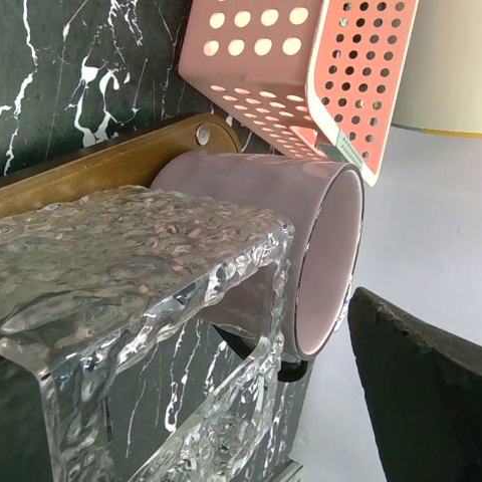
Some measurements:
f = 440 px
Q1. Should the hand be moved left or right to match up with the pink basket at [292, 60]?
A: right
B: left
A1. A

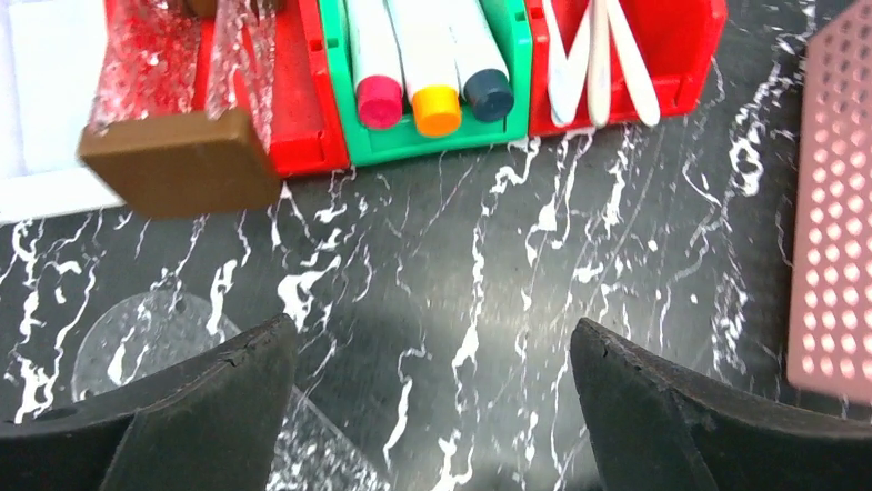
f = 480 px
Q2. Should the hand be moved left or right to match up with the pink basket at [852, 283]?
A: left
B: right
A2. B

